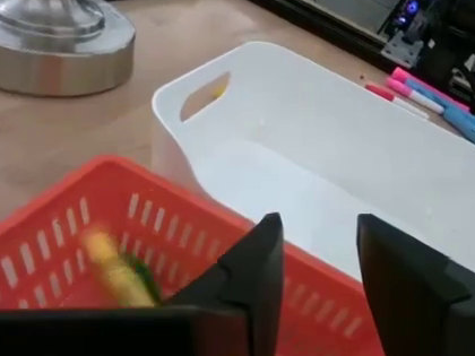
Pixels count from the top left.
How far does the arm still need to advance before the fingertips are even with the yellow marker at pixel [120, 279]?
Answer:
3.6 centimetres
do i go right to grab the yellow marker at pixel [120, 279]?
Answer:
No
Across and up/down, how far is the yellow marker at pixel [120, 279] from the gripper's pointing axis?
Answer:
8.2 centimetres left, then 4.7 centimetres down
